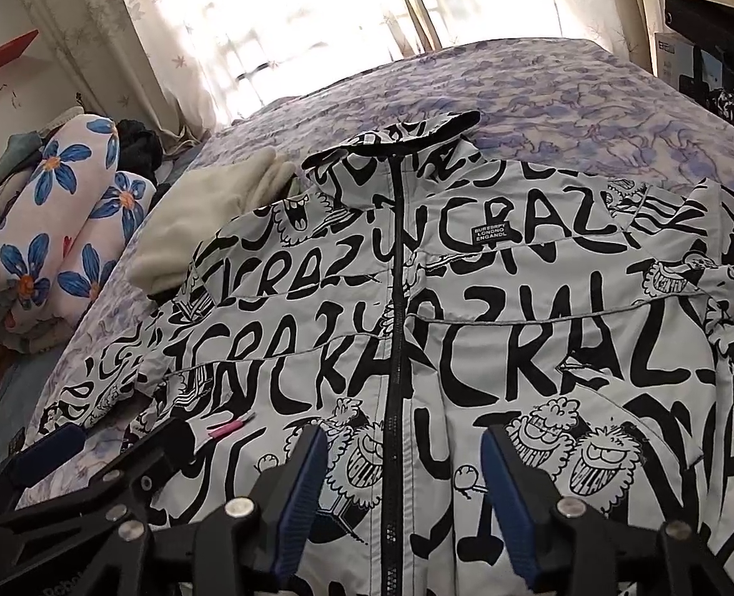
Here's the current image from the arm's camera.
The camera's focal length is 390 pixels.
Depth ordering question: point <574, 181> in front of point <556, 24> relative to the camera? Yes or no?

yes

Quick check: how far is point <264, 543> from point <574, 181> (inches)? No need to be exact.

20

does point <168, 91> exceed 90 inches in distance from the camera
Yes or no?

no

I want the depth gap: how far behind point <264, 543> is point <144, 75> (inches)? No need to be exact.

44

